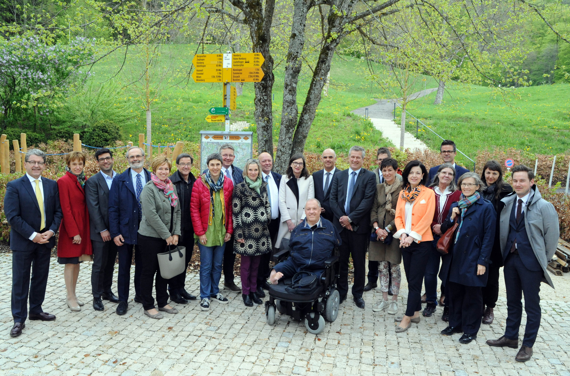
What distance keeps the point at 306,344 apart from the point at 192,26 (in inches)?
493

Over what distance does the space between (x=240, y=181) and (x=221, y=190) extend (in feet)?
1.59

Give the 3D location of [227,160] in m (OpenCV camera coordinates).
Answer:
(-0.84, -0.41, 5.73)

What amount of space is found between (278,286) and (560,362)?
3163mm

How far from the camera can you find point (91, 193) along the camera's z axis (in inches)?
201

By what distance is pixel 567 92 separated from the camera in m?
34.5

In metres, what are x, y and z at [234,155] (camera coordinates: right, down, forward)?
(-0.84, -0.55, 6.60)

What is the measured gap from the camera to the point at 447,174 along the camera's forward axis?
16.2 feet

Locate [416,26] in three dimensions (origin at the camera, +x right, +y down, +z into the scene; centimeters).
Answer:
(400, -491, 1190)

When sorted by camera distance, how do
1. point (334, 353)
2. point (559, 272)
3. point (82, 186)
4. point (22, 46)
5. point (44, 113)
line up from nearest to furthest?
1. point (334, 353)
2. point (82, 186)
3. point (559, 272)
4. point (22, 46)
5. point (44, 113)

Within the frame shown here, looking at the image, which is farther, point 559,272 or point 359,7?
point 359,7

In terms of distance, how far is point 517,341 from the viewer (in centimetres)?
446

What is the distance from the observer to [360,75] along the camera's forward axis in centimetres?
4266

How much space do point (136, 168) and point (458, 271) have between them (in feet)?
13.8

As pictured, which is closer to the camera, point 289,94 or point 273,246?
point 273,246

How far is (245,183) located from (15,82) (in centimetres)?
1737

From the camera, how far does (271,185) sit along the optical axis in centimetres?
582

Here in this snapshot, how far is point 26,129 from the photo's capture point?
1870cm

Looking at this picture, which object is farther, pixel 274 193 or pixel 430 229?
pixel 274 193

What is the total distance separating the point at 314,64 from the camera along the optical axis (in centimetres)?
1495

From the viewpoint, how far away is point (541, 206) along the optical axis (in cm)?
422

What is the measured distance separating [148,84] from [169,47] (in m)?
3.00

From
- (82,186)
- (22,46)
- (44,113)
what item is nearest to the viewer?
(82,186)
